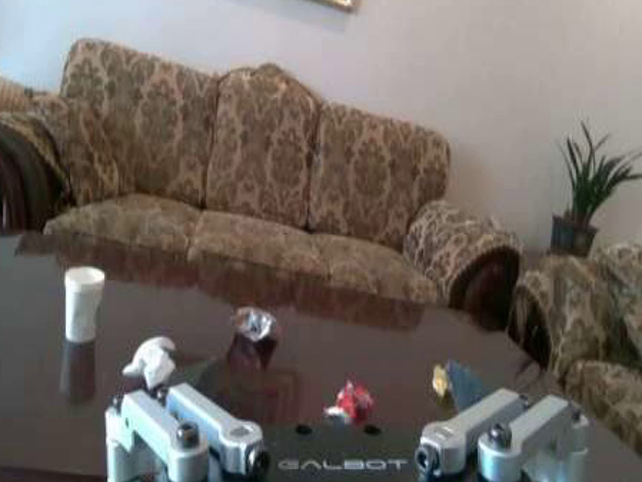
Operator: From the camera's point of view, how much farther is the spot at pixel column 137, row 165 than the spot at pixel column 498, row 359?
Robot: 0.88 metres.
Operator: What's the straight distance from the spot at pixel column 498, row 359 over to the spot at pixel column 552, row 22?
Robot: 2.18 metres.
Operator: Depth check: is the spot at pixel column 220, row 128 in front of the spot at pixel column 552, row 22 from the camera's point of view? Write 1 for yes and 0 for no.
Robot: 1
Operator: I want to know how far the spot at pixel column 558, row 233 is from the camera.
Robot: 2.90 metres.
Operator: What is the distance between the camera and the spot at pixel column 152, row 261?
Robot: 1.35 metres.
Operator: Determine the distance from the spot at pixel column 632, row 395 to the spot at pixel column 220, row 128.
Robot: 1.90 metres.
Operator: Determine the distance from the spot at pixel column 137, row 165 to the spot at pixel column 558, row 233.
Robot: 2.46 metres.
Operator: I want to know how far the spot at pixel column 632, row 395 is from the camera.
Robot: 1.51 metres.
